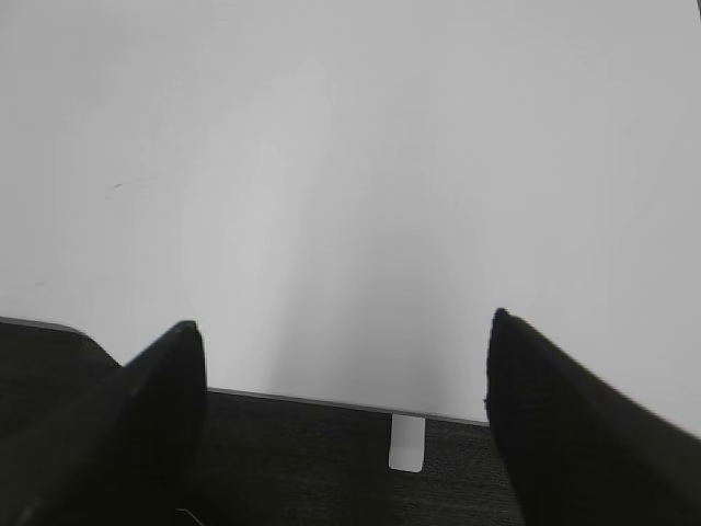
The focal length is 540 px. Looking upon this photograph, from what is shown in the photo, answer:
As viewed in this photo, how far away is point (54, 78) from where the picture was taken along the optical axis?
1.244ft

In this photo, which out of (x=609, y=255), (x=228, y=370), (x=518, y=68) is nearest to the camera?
(x=228, y=370)

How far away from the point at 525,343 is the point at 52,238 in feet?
1.034

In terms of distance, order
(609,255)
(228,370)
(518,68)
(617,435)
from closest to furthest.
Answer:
1. (617,435)
2. (228,370)
3. (609,255)
4. (518,68)

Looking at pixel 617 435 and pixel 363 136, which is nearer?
pixel 617 435

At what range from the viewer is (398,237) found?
35.4 cm

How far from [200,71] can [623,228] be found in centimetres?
32.0

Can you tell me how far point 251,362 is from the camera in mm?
312

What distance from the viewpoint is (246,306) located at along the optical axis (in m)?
0.325

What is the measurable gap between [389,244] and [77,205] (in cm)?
19.9

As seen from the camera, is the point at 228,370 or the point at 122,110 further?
the point at 122,110

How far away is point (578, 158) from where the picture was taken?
1.296 ft

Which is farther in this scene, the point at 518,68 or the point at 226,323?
the point at 518,68

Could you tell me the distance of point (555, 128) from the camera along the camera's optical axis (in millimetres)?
405

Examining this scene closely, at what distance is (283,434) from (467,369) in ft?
2.587

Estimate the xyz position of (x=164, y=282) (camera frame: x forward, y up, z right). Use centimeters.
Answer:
(32.6, -2.3, -11.4)

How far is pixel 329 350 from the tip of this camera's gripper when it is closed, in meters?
0.202

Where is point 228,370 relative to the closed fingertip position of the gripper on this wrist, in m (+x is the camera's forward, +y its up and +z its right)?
(0.188, -0.047, -0.070)

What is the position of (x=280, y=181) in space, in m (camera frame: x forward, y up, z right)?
(0.363, 0.042, -0.049)

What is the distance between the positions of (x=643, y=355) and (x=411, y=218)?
0.549 ft

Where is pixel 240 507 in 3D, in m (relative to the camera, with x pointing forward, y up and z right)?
(0.980, -0.478, -0.204)

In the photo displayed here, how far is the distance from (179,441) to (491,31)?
42.4 centimetres

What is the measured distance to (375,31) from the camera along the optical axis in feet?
1.404

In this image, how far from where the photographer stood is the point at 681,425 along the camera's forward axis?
0.321 metres

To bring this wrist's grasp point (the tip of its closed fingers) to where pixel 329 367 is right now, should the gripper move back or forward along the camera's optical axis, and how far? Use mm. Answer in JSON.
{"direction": "forward", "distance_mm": 194}

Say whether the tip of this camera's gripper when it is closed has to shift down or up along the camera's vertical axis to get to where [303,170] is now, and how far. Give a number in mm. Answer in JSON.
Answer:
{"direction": "up", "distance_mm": 76}

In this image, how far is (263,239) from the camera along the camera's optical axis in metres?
0.344
